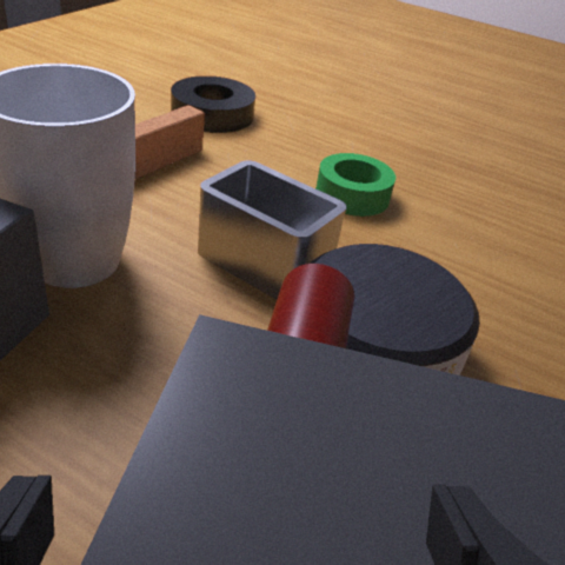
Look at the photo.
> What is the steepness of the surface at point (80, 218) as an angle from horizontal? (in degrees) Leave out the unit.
85
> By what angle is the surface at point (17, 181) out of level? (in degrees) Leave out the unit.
87
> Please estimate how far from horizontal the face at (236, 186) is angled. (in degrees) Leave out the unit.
90
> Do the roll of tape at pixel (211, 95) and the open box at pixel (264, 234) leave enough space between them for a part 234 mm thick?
no
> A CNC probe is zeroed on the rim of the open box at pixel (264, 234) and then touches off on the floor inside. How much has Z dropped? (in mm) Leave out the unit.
39
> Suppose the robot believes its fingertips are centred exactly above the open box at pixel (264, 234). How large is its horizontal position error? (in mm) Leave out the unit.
227
